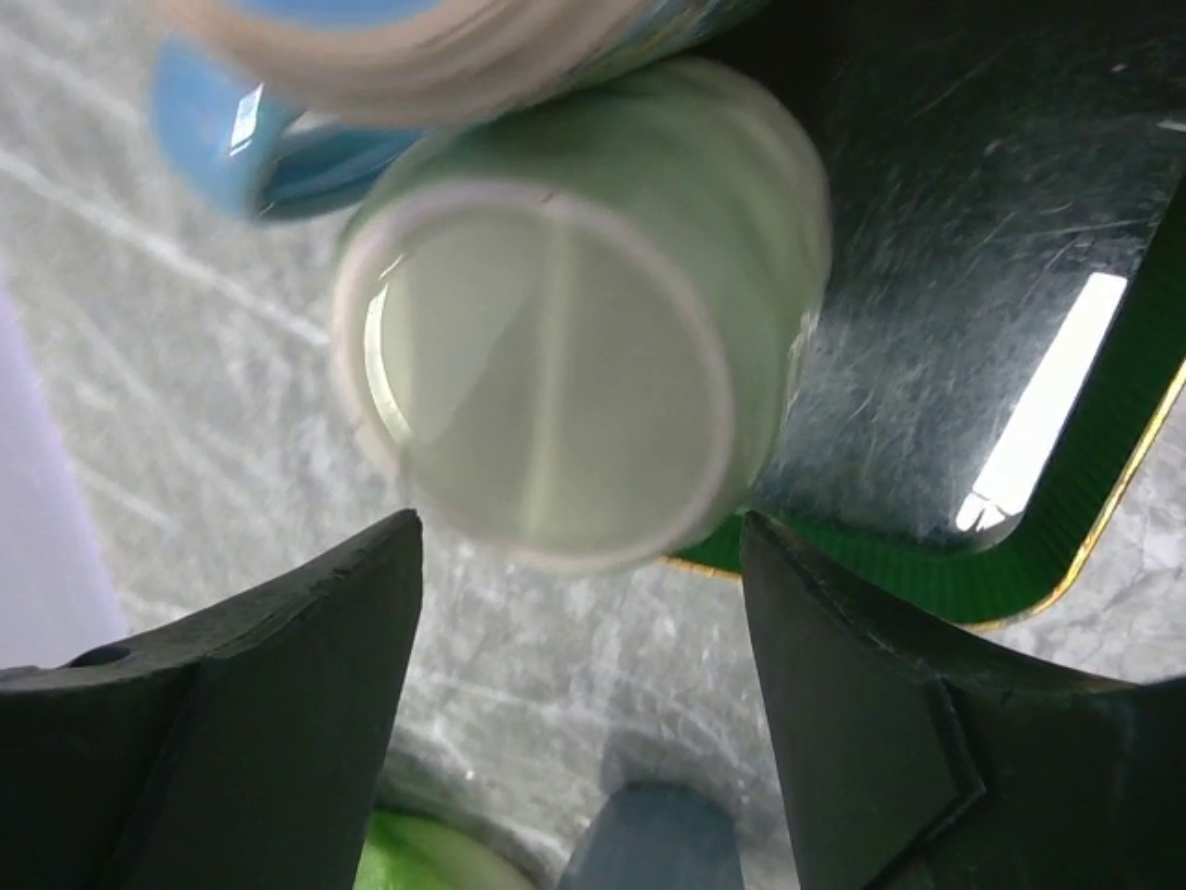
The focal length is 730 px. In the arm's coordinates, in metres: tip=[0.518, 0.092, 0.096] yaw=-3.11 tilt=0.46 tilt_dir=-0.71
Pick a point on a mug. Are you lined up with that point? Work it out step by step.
Mug: pixel (579, 288)
Spot straight below the gripper: (681, 369)
Gap right in the picture ≈ 0.009 m (measured in the arm's xy plane; from this camera angle, the point appears left of the landing spot)
Gap up in the picture ≈ 0.060 m
Picture right, in the arm's axes = (cos(yaw), sin(yaw)) = (cos(-3.11), sin(-3.11)) = (-1.000, -0.032)
Picture up, in the arm's axes = (-sin(yaw), cos(yaw)) = (0.032, -1.000)
Move = gap right · picture right + gap up · picture up = 0.009 · (-1.000, -0.032) + 0.060 · (0.032, -1.000) = (-0.007, -0.060) m
Goal = tip + move = (0.518, 0.092) + (-0.007, -0.060) = (0.511, 0.032) m
Distance to move = √((-0.007)² + (-0.060)²) = 0.060 m
Lined up (within 0.02 m)? 0.060 ≥ 0.02, so no
